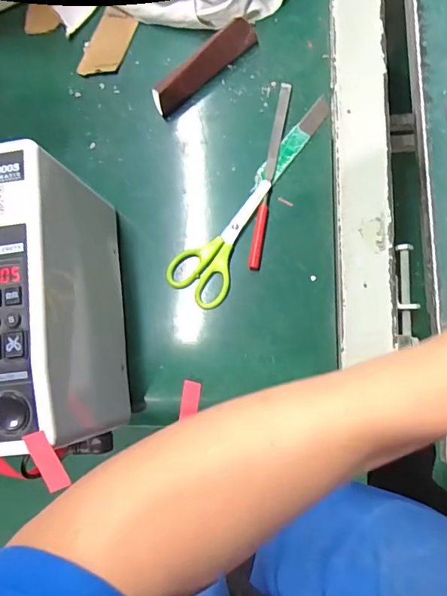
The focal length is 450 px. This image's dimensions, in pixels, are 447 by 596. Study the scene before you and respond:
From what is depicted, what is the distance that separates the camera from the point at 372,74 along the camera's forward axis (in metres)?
0.420

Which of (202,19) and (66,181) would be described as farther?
(202,19)

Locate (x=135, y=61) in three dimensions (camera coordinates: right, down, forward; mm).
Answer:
(-91, -245, 463)

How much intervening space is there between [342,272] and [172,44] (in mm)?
290

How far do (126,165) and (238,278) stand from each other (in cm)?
16.2

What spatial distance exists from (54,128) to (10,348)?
11.08 inches

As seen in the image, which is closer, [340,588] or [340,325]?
[340,588]

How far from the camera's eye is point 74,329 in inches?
12.69

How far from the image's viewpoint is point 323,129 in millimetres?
431

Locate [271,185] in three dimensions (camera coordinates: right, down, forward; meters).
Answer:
(0.045, -0.107, 0.425)

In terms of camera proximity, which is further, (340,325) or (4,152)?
(340,325)

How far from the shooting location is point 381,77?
0.419m

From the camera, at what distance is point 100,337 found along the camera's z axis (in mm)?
368

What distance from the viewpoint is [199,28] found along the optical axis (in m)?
0.454

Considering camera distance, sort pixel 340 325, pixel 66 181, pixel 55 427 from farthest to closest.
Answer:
pixel 340 325
pixel 66 181
pixel 55 427

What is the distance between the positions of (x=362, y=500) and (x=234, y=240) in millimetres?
252

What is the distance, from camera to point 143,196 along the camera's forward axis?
0.441 metres

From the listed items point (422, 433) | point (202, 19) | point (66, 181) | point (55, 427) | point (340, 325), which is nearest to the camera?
point (422, 433)

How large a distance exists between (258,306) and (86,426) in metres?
0.181

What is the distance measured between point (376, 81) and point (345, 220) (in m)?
0.135

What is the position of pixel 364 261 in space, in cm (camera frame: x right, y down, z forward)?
(12.7, -3.3, 40.2)

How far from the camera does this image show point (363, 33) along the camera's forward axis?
16.83 inches

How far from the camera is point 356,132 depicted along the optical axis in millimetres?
418
